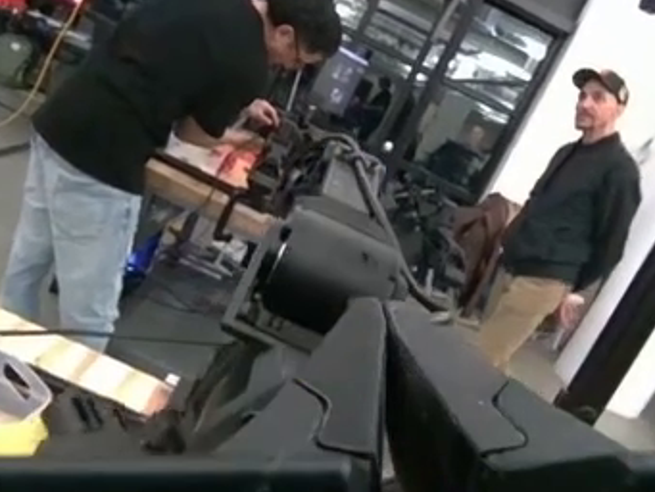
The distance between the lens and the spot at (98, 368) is 0.86 meters.
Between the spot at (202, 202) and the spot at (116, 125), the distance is 0.49 meters.
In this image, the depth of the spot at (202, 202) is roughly 1.86 meters.
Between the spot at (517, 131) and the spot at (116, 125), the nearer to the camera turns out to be the spot at (116, 125).
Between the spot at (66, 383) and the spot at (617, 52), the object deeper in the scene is the spot at (617, 52).
